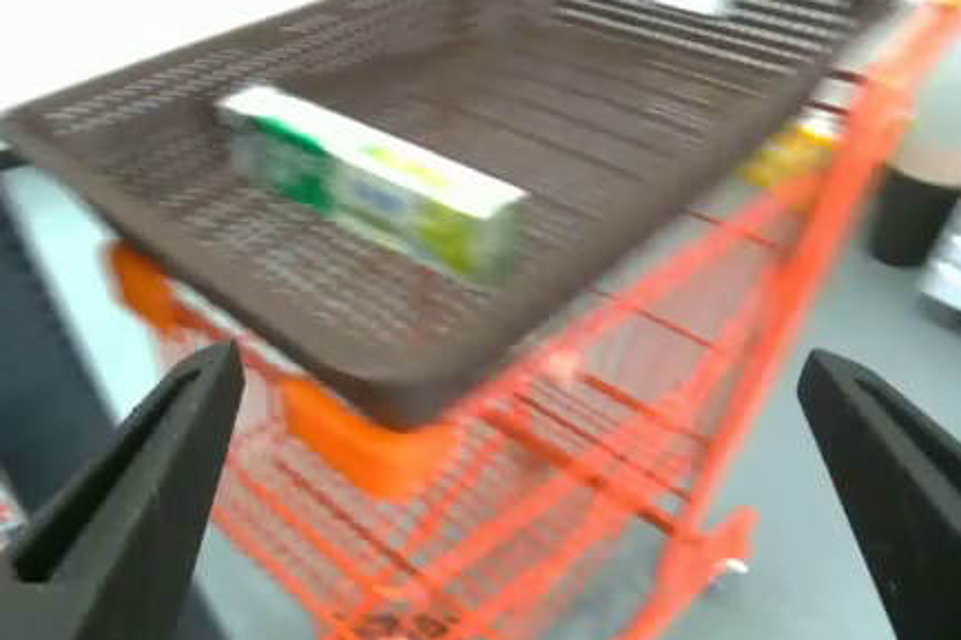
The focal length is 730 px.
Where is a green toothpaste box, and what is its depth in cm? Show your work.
Location: (412, 200)
Edges: (347, 226), (386, 134)
Size in the image = √((386 − 347)² + (226 − 134)²) = 100 px
Physical size ≈ 5.8 cm
Distance from the camera = focal length × physical size ÷ size in the image = 730 × 5.8 ÷ 100 = 42.3 cm
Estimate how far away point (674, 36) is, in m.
0.578
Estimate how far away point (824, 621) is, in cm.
108.5
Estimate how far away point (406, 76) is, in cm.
54.8
